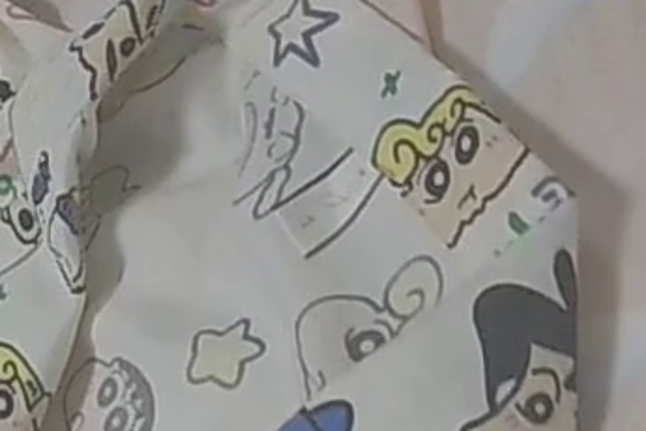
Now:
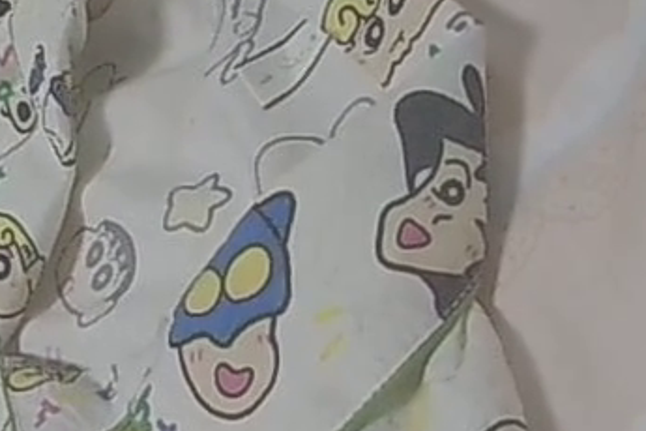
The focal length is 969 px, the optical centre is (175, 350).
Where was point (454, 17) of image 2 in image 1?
[540, 183]
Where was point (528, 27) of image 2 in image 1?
[623, 189]
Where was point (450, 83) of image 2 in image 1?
[539, 273]
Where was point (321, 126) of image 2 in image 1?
[372, 285]
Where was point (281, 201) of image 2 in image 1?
[336, 411]
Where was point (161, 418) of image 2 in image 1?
out of view
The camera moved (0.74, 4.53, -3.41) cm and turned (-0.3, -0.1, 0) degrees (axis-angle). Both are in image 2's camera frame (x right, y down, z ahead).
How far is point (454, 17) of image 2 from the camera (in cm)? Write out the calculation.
Same point in image 1: (540, 183)
Lens distortion: too large to triangulate
Depth ≈ 22.9 cm
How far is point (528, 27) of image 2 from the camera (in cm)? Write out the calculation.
Same point in image 1: (623, 189)
Lens distortion: too large to triangulate
Depth ≈ 22.3 cm
